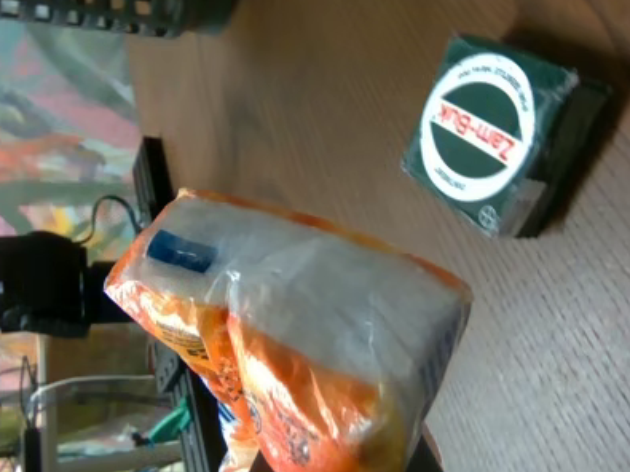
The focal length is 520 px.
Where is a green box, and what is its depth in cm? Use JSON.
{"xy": [512, 106], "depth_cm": 18.7}
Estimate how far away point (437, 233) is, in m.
0.250
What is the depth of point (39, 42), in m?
0.863
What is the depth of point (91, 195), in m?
1.174
